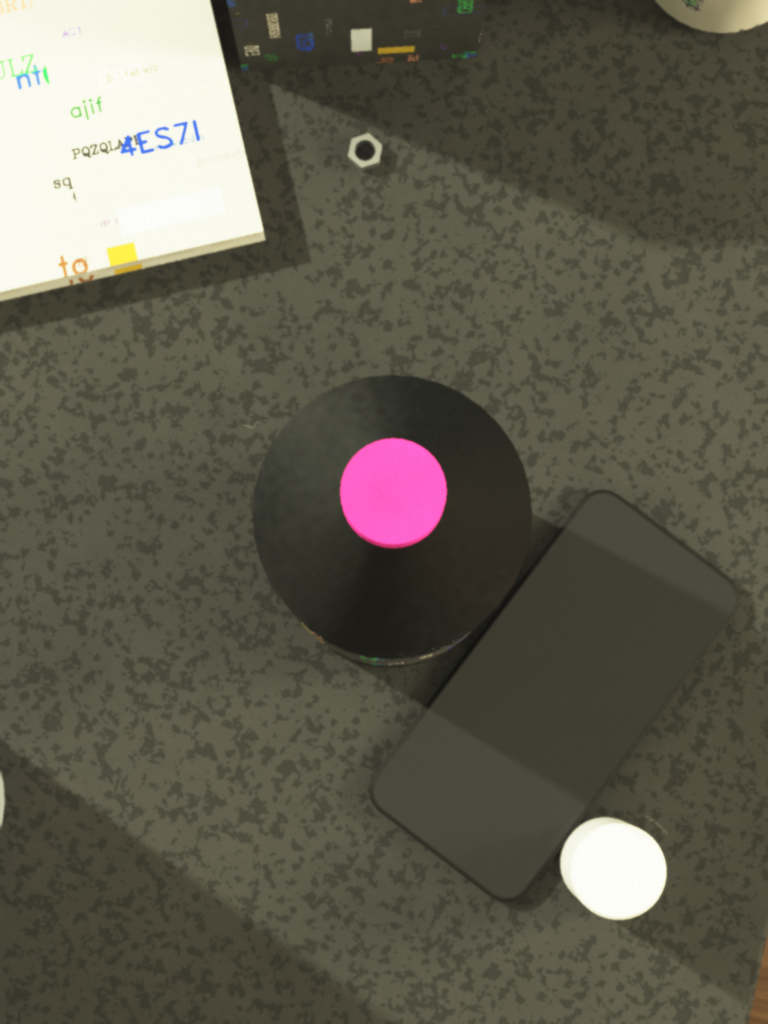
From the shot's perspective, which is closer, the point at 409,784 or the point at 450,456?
the point at 450,456

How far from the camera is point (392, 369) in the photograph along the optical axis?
3.318 ft

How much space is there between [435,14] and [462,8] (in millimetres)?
12

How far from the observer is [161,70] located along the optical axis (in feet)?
3.29

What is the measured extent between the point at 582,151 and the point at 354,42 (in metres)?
0.11

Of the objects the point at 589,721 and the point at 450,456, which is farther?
the point at 589,721

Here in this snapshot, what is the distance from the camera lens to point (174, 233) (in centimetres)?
99.6

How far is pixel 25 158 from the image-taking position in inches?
39.31

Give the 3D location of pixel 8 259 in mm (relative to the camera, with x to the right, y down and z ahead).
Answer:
(-152, -102, 995)

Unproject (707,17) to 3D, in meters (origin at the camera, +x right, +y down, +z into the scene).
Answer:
(0.131, -0.201, 0.998)

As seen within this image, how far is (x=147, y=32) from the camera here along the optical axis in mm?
1003

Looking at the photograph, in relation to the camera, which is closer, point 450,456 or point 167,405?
point 450,456

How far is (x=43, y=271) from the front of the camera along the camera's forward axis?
99.5 centimetres

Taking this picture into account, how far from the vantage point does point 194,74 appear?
1001mm

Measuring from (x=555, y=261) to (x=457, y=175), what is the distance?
5.4cm

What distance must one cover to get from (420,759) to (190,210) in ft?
0.79

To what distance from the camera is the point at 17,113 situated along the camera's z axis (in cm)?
100.0
